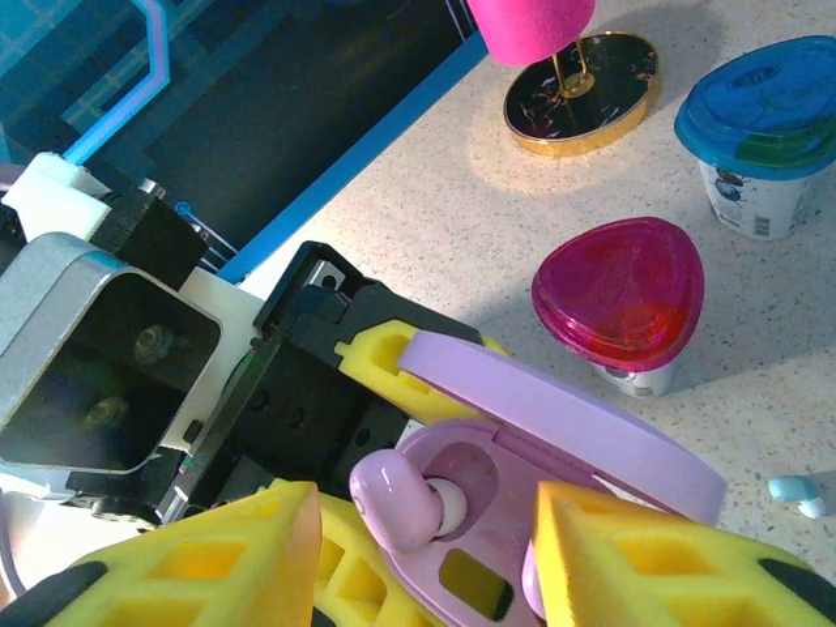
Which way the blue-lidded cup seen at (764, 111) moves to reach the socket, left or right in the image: left.
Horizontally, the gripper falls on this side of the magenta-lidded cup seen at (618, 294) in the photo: left
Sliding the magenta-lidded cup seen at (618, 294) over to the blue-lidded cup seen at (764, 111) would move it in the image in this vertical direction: up.
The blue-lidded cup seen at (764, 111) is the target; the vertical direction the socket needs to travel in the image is up.
